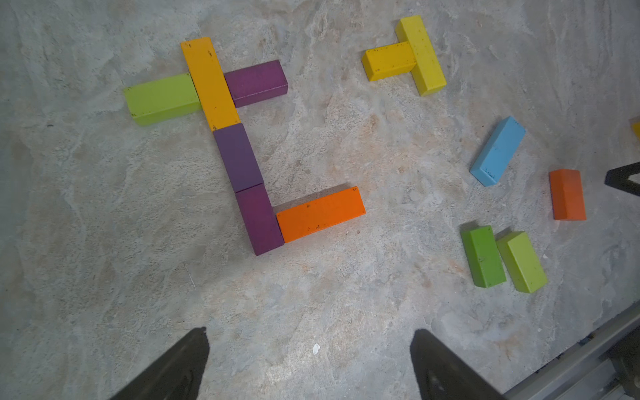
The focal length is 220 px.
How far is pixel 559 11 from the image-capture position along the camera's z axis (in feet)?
1.082

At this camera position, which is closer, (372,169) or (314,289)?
(314,289)

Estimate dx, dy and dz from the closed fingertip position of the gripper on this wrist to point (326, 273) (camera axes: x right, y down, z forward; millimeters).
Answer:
(15, 9, 129)

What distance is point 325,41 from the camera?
0.257m

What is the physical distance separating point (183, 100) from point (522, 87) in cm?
41.5

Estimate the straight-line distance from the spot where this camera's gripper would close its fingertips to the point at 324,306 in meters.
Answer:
0.131

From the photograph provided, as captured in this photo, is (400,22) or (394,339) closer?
(394,339)

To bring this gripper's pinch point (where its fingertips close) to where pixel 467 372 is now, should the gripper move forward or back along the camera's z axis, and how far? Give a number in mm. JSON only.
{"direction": "back", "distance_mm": 28}

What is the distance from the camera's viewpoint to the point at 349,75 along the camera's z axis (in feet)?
0.843

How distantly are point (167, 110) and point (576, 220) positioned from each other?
18.61 inches

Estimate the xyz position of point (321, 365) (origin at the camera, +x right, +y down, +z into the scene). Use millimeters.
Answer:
(10, 138, 212)

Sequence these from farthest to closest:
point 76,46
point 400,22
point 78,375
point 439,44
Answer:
point 439,44
point 400,22
point 76,46
point 78,375

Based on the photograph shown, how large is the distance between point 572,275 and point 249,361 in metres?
0.390

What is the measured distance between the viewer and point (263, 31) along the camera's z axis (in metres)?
0.246

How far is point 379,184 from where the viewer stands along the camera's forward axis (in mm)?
246

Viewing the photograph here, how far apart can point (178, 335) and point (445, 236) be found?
0.928ft

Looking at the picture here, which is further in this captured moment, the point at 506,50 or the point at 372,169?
the point at 506,50

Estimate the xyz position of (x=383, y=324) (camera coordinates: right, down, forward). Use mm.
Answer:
(73, 108, 227)

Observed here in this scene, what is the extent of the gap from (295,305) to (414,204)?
0.164 m

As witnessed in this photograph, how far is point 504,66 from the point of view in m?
0.298

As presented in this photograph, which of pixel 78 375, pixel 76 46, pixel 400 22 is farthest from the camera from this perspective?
pixel 400 22

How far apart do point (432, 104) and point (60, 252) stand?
1.307 feet

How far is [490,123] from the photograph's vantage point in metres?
0.283

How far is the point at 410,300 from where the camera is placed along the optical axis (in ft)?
0.773

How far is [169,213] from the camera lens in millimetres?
206

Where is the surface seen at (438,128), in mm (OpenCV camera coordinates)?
(153, -92, 268)

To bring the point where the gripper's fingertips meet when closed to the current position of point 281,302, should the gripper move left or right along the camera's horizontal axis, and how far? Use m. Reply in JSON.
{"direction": "left", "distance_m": 0.029}
